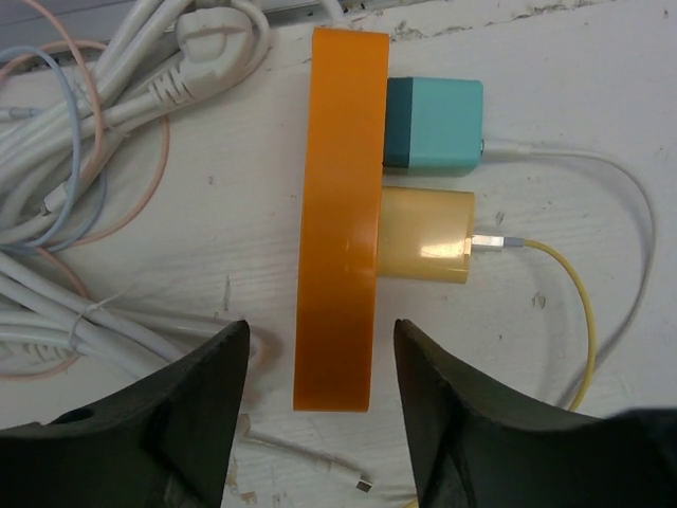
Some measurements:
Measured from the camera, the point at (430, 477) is 9.4 centimetres away.
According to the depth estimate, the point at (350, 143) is 16.0 centimetres from the camera.
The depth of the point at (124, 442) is 6.1 centimetres.
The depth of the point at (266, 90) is 21.0 centimetres.
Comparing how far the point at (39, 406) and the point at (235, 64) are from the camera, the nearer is the point at (235, 64).
